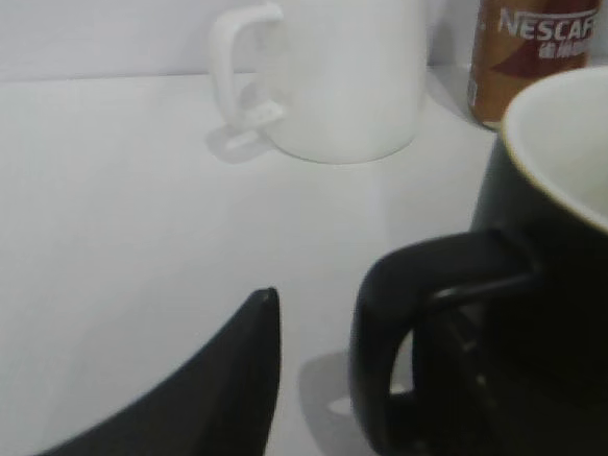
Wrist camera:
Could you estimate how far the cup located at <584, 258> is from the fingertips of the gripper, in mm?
59 millimeters.
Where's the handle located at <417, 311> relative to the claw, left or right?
Right.
